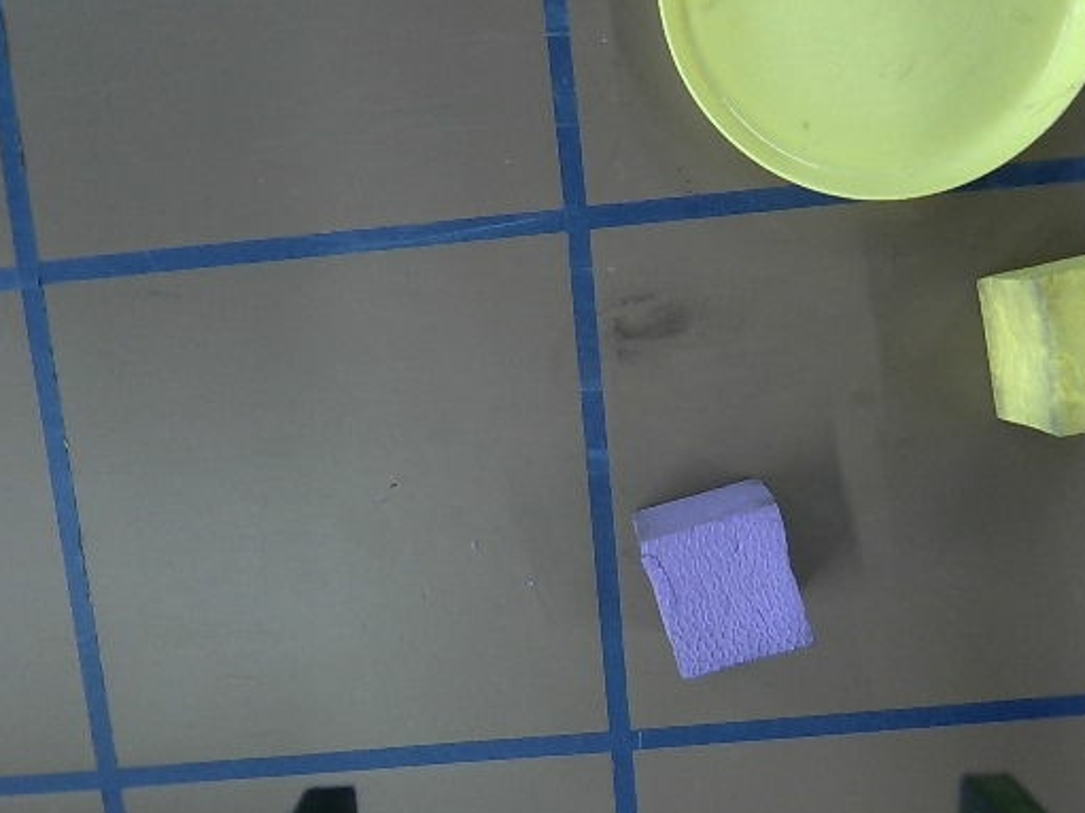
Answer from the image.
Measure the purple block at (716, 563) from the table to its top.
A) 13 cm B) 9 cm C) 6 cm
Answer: C)
